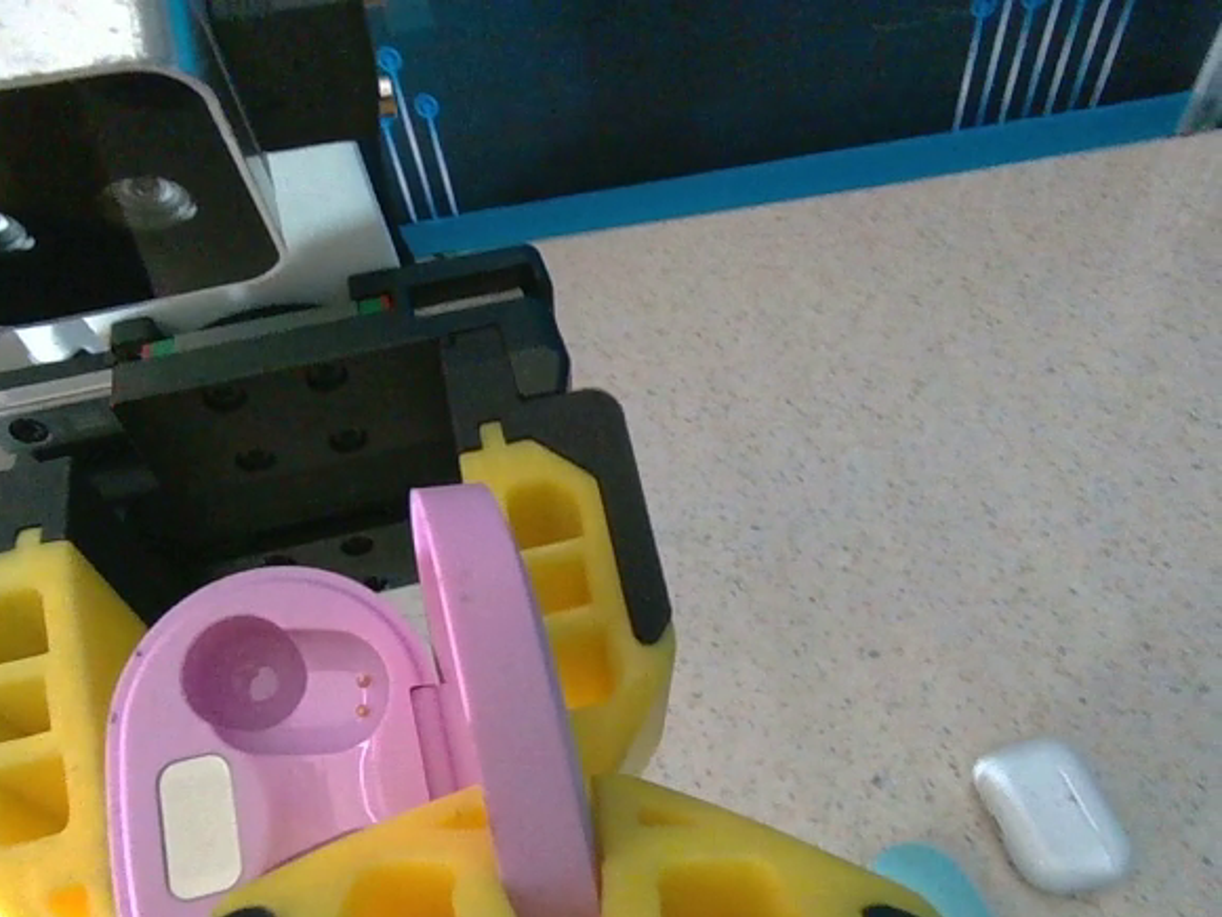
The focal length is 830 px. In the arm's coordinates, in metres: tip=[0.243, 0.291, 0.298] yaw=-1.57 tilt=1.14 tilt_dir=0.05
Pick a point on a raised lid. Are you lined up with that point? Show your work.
Raised lid: at (507, 695)
Going straight down, the gripper lands at: (564, 819)
Error right in the picture ≈ -0.002 m
Error up in the picture ≈ 0.001 m
Picture right, in the arm's axes = (cos(yaw), sin(yaw)) = (cos(-1.57), sin(-1.57)) = (0.001, -1.000)
Picture up, in the arm's axes = (-sin(yaw), cos(yaw)) = (1.000, 0.001)
Move = error right × picture right + error up × picture up = -0.002 × (0.001, -1.000) + 0.001 × (1.000, 0.001) = (0.001, 0.002) m
Target = tip + move = (0.243, 0.291) + (0.001, 0.002) = (0.244, 0.293) m
Distance to move = √(0.001² + 0.002²) = 0.002 m
Lined up (within 0.02 m)? 0.002 < 0.02, so yes
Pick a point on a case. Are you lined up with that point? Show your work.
Case: at (268, 695)
Going straight down, the gripper lands at: (564, 819)
Error right in the picture ≈ -0.039 m
Error up in the picture ≈ 0.017 m
Picture right, in the arm's axes = (cos(yaw), sin(yaw)) = (cos(-1.57), sin(-1.57)) = (0.001, -1.000)
Picture up, in the arm's axes = (-sin(yaw), cos(yaw)) = (1.000, 0.001)
Move = error right × picture right + error up × picture up = -0.039 × (0.001, -1.000) + 0.017 × (1.000, 0.001) = (0.017, 0.039) m
Target = tip + move = (0.243, 0.291) + (0.017, 0.039) = (0.260, 0.330) m
Distance to move = √(0.017² + 0.039²) = 0.043 m
Lined up (within 0.02 m)? 0.043 ≥ 0.02, so no
